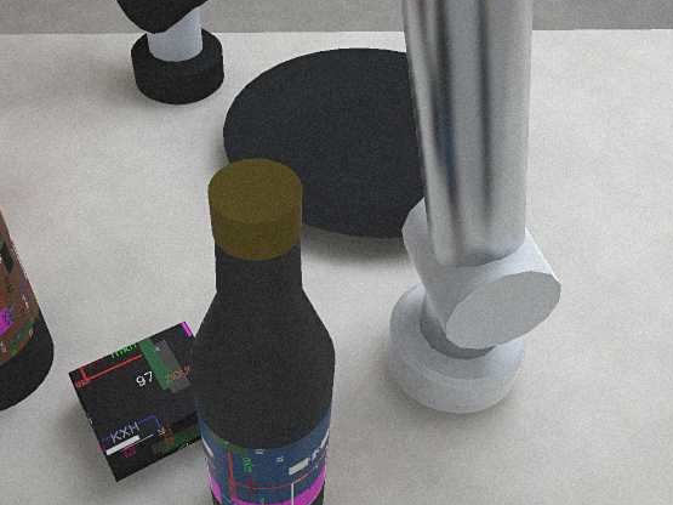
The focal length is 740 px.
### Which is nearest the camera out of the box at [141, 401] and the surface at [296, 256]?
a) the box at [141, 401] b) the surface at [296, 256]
b)

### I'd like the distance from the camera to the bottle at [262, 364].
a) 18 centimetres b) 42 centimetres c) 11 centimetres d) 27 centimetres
d)

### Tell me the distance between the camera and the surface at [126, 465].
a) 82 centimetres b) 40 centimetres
b)

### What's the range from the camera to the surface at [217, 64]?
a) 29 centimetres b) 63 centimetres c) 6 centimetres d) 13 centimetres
b)

